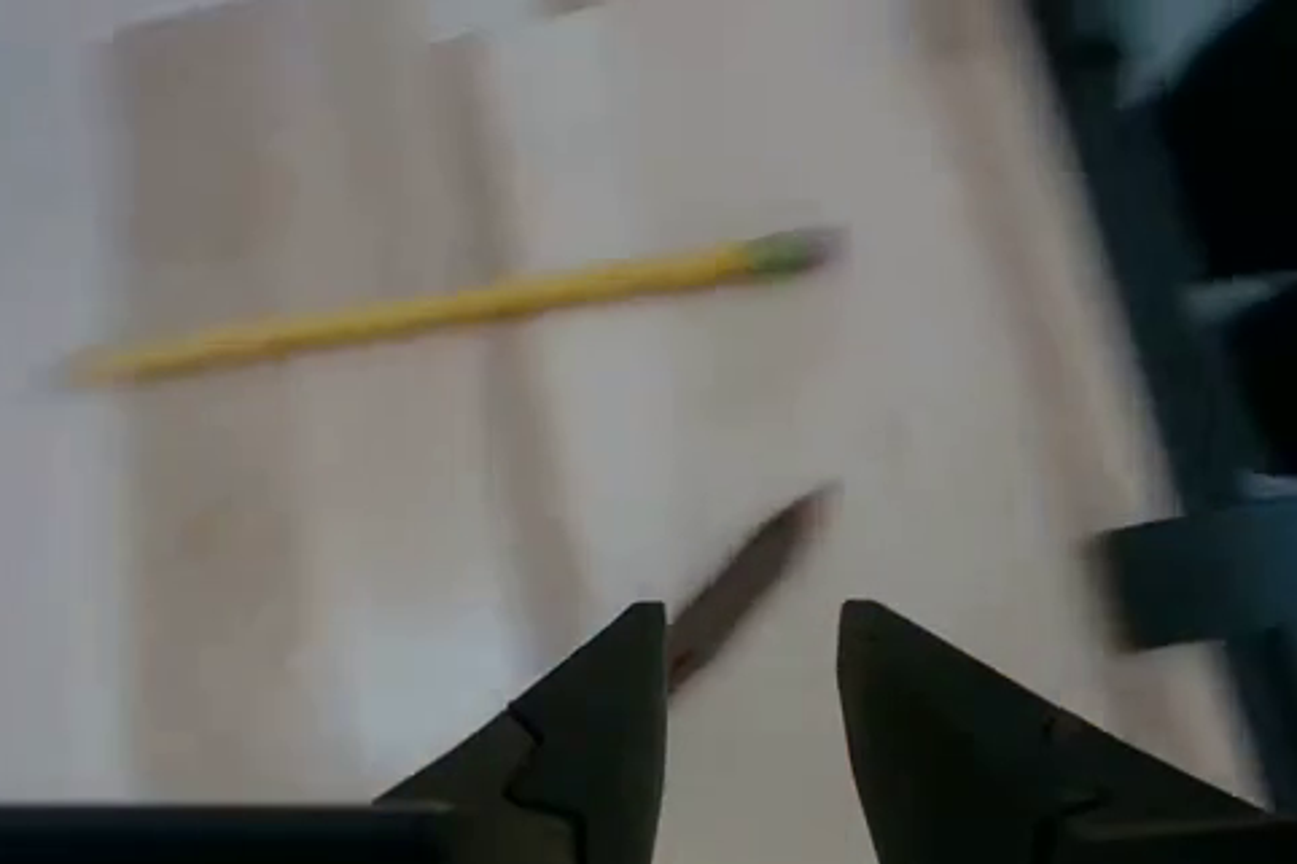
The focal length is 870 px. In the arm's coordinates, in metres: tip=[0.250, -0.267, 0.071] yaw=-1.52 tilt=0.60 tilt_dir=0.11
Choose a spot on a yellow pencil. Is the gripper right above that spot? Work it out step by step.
Yellow pencil: pixel (784, 254)
Where the gripper would land: (742, 674)
Gap right in the image ≈ 0.012 m
Gap up in the image ≈ 0.096 m
Image right, in the arm's axes = (cos(yaw), sin(yaw)) = (cos(-1.52), sin(-1.52)) = (0.051, -0.999)
Image up, in the arm's axes = (-sin(yaw), cos(yaw)) = (0.999, 0.051)
Move = gap right · image right + gap up · image up = 0.012 · (0.051, -0.999) + 0.096 · (0.999, 0.051) = (0.097, -0.007) m
Goal = tip + move = (0.250, -0.267) + (0.097, -0.007) = (0.347, -0.274) m
Length of the move = √(0.097² + (-0.007)²) = 0.097 m
Lined up (within 0.02 m)? 0.097 ≥ 0.02, so no
